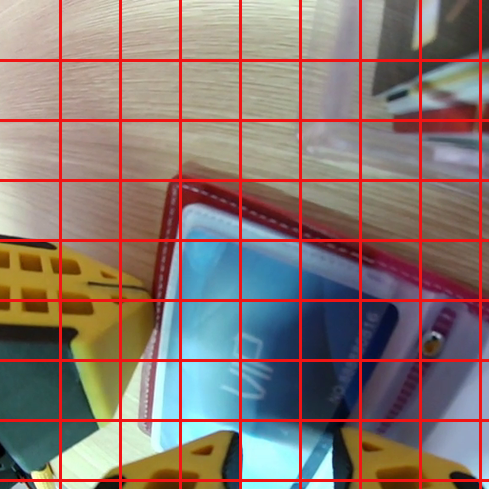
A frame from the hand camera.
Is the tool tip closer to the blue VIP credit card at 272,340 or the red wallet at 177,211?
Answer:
The blue VIP credit card.
